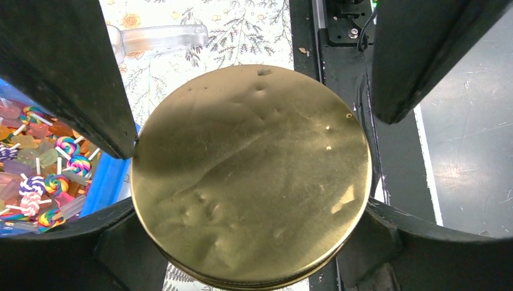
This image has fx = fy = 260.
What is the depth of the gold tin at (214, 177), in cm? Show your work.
Real size: about 7.8 cm
Opposite edges: (131, 177), (369, 177)
Size in the image = 369 - 131 = 238 px
Depth = focal length * real size / size in the image = 260 * 7.8 / 238 = 8.5 cm
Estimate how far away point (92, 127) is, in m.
0.069
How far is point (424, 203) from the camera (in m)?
0.321
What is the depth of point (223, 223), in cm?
7.8
